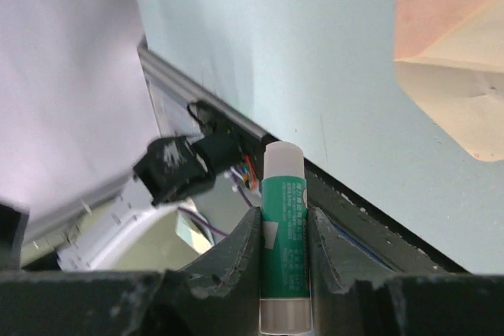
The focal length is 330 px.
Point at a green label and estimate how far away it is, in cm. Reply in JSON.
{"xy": [285, 262], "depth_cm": 12.2}
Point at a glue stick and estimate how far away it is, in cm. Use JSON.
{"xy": [285, 302], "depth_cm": 11.6}
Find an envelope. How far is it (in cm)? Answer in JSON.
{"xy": [501, 50], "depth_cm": 20.5}
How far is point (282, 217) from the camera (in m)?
0.131
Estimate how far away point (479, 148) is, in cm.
24.2
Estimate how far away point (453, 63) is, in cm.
23.0
